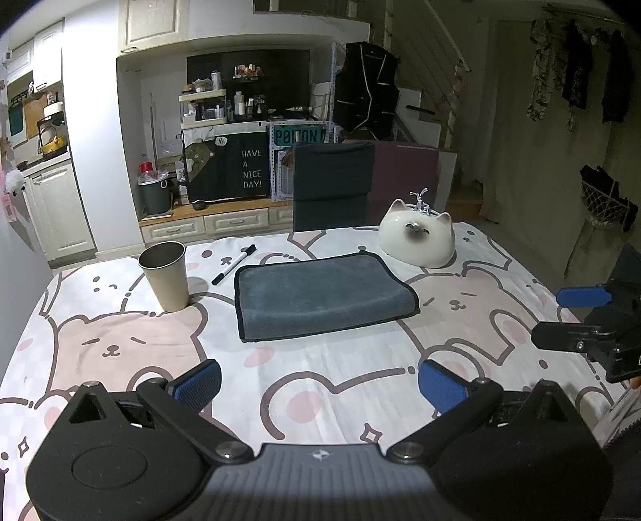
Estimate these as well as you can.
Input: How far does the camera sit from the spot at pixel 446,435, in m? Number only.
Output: 0.064
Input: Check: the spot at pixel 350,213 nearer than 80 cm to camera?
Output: no
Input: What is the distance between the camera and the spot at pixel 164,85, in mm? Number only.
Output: 1667
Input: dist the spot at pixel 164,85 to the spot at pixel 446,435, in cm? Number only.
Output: 259.6
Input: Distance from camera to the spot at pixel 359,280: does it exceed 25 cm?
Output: yes
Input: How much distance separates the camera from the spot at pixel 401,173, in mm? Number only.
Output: 1989
